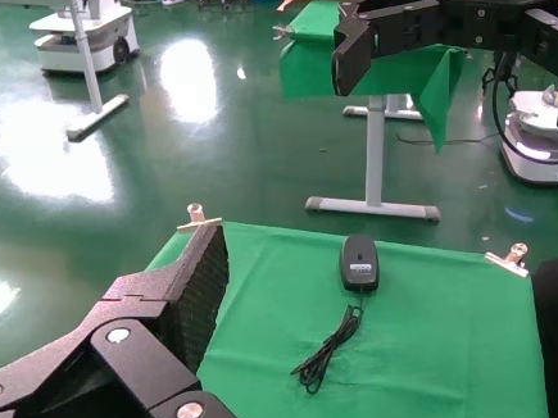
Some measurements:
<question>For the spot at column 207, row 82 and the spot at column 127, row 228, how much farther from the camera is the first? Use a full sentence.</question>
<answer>Along the viewing axis, the spot at column 207, row 82 lies beyond the spot at column 127, row 228 by 1.21 m.</answer>
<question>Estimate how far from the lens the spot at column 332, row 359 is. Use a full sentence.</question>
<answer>In this image, the depth of the spot at column 332, row 359 is roughly 0.71 m.</answer>
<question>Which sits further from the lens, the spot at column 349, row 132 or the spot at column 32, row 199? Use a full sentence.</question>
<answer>Measured from the camera, the farther of the spot at column 32, row 199 and the spot at column 349, row 132 is the spot at column 349, row 132.</answer>
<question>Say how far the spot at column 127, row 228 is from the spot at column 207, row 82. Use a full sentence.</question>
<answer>The segment joining the spot at column 127, row 228 and the spot at column 207, row 82 has a length of 1.46 m.</answer>
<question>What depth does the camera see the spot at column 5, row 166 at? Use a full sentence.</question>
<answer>The camera sees the spot at column 5, row 166 at a depth of 2.61 m.</answer>
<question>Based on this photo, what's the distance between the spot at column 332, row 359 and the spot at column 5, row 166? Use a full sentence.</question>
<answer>Measured in 3D, the distance from the spot at column 332, row 359 to the spot at column 5, row 166 is 2.29 m.</answer>
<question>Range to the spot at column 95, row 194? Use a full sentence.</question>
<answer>The depth of the spot at column 95, row 194 is 2.39 m.</answer>
